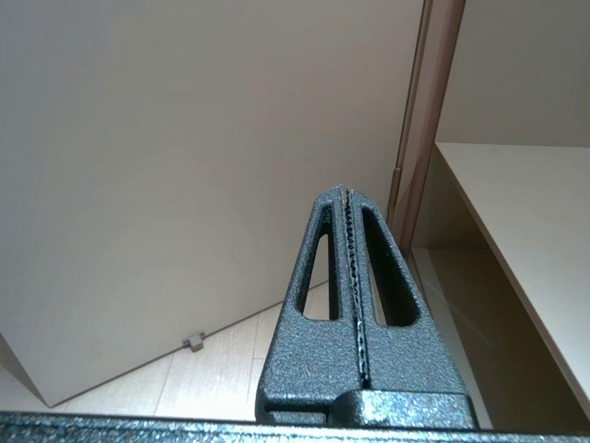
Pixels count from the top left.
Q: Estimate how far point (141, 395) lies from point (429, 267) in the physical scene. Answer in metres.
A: 0.780 metres
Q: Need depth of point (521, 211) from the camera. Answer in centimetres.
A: 71.6 centimetres
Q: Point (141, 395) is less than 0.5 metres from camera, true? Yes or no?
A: No
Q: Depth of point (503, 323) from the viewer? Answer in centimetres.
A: 93.3 centimetres
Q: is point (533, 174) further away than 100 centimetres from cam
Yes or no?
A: No
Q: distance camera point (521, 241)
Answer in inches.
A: 25.6 inches
